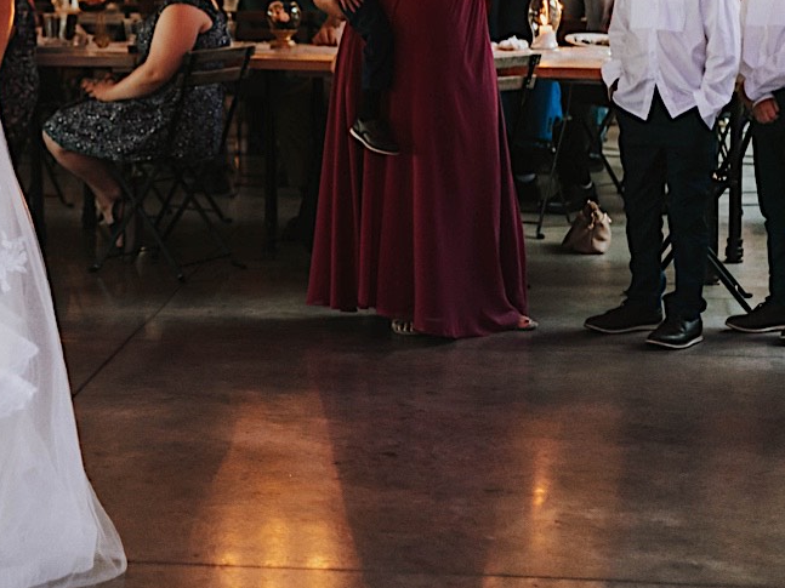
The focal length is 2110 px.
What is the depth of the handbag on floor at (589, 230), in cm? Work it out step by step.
Endpoints: (589, 200), (589, 255)
Real size ~ 19.7 cm
Size in pixels = 255 - 200 = 55 px
Depth = focal length * real size / size in pixels = 2110 * 19.7 / 55 = 755.8 cm
